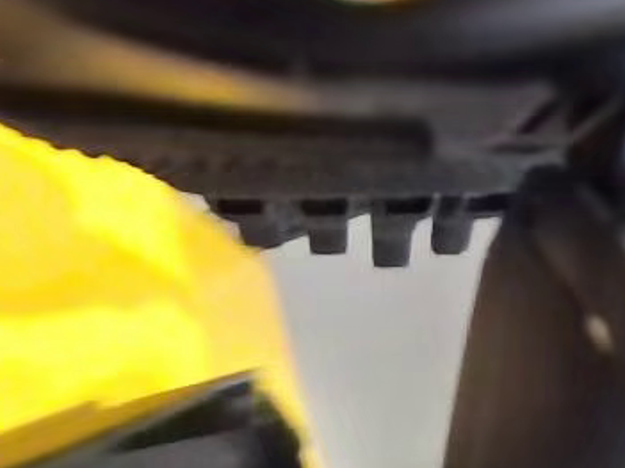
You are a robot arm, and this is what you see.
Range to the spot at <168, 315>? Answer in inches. 10.2
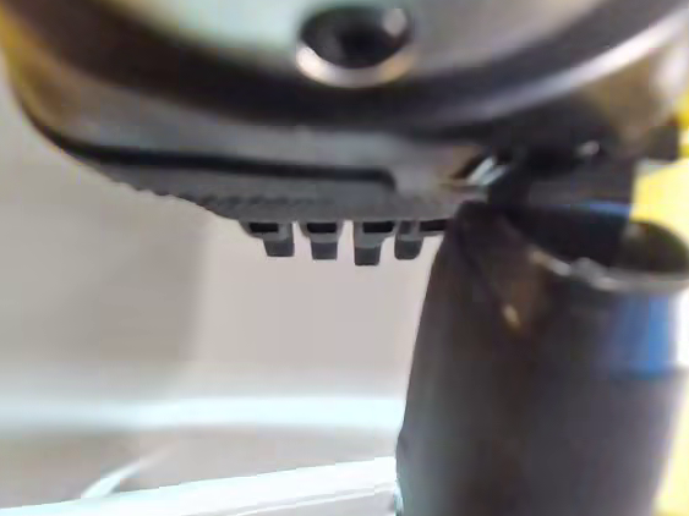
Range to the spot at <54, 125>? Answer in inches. 2.1
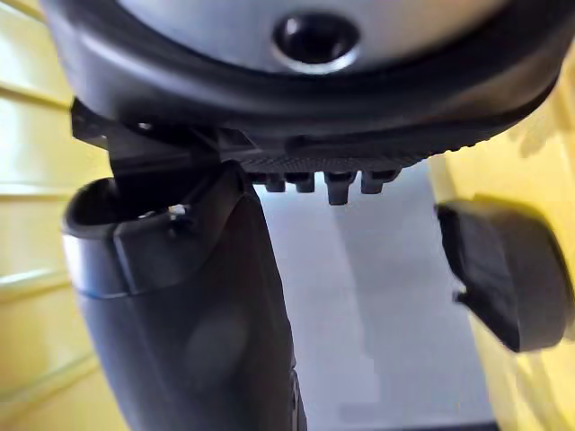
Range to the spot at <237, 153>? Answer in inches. 3.1
